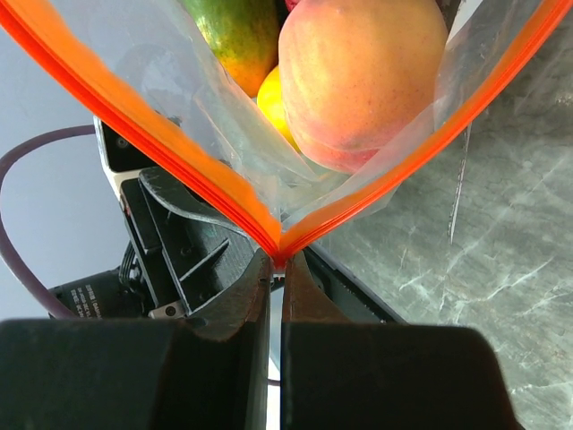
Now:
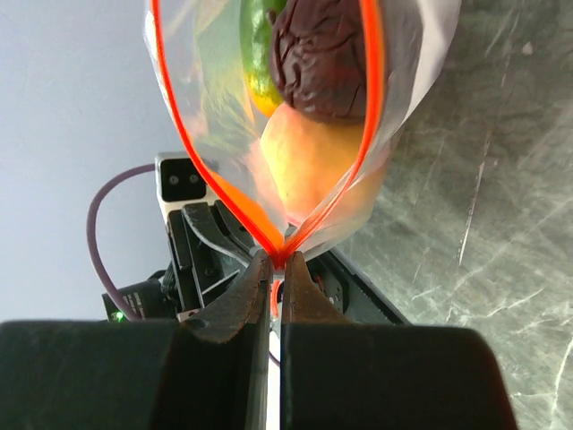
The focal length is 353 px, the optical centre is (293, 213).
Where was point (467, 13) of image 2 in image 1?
out of view
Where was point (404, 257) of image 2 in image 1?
[387, 242]
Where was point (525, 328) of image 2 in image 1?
[533, 307]
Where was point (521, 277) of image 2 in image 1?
[525, 247]
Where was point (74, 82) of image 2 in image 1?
[16, 80]
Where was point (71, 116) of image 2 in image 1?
[15, 118]
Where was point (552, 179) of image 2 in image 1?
[559, 120]
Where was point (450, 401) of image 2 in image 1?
on the gripper
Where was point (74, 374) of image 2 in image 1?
on the gripper
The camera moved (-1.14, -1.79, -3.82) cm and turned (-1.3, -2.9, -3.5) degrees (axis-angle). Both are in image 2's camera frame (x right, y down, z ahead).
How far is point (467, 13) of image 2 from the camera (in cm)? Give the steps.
In image 1: out of view, so can't triangulate
Estimated depth: about 19.0 cm
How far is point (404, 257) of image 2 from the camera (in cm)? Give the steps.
In image 1: (387, 242)
Lens distortion: small
With the camera's turn undone = (387, 242) rotated by (1.3, 2.9, 3.5) degrees = (404, 241)
Disparity in y = 241 - 257 = -16 px
Pixels from centre = 241 - 213 = 28 px
Depth = (focal length * move down - pixels from centre * move ahead) / disparity = (353 * (-1.79) - 28 * (-3.82)) / (-16) = (-631.87 - (-106.96)) / (-16) = -524.91 / (-16) = 32.8 cm
